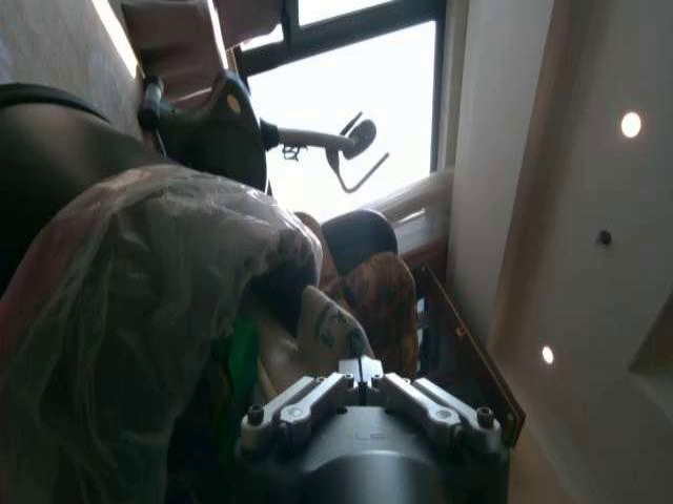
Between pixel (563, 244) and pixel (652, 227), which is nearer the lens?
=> pixel (652, 227)
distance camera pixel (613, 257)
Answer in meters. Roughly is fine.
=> 2.2
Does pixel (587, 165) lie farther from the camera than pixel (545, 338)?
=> no
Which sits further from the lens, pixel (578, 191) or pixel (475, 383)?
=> pixel (475, 383)
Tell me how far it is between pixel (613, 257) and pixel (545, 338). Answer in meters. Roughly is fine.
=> 0.9
